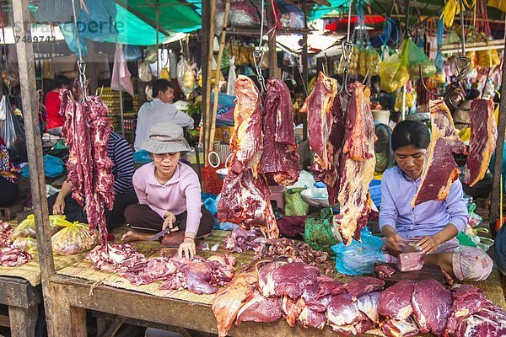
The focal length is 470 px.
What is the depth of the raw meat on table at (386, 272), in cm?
299.6
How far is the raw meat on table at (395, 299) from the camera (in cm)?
260.5
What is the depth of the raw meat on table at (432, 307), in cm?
254.5
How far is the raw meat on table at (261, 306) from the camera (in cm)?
276.4
